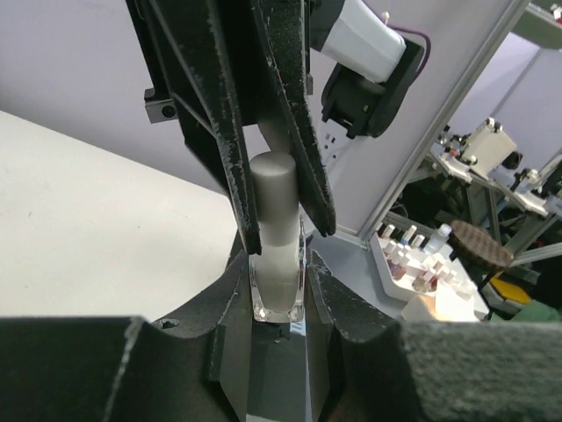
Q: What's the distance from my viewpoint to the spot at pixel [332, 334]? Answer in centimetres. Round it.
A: 7
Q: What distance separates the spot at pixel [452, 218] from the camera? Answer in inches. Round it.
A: 118
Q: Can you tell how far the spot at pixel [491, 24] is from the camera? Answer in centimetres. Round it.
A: 67
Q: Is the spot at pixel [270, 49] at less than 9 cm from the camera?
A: No.
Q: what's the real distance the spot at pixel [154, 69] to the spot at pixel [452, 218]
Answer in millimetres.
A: 3236
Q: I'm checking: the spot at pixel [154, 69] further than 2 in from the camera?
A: Yes.
